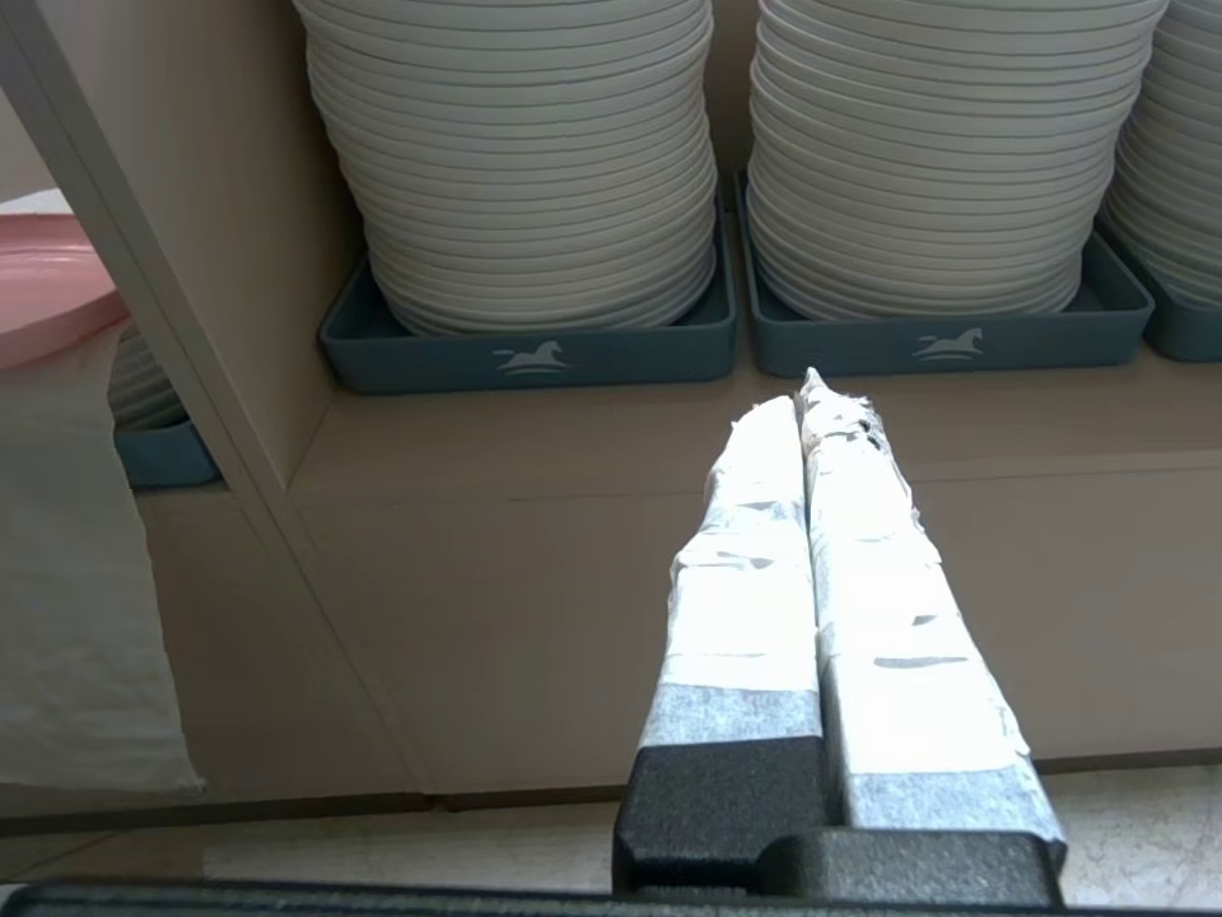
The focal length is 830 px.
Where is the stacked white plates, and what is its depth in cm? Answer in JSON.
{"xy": [537, 164], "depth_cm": 44.1}
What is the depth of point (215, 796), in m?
0.665
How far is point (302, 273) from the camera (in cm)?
48.4
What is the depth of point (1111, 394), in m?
0.509
